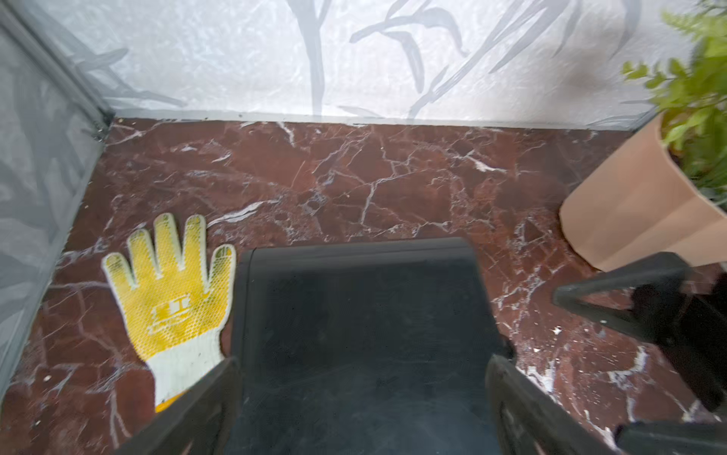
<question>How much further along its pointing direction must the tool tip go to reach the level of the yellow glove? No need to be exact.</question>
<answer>About 19cm, forward only.</answer>
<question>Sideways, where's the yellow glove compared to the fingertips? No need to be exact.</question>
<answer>From here, 24cm left.</answer>
